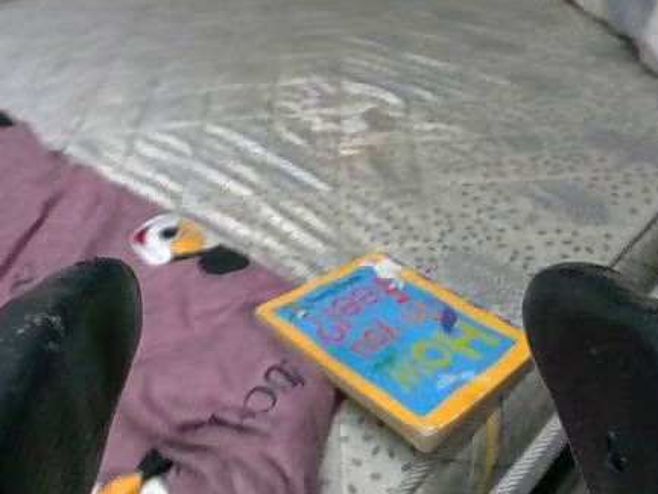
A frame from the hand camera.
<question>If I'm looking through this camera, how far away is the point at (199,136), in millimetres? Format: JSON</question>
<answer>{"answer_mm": 796}</answer>
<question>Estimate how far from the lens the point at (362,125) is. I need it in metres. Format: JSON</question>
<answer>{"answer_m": 0.79}</answer>
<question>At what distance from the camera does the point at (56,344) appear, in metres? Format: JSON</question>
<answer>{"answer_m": 0.07}</answer>
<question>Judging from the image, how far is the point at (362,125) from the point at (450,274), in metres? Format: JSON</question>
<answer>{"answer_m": 0.28}</answer>
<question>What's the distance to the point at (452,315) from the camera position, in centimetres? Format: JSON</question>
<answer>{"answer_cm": 53}</answer>
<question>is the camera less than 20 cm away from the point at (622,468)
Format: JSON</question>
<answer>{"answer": true}</answer>
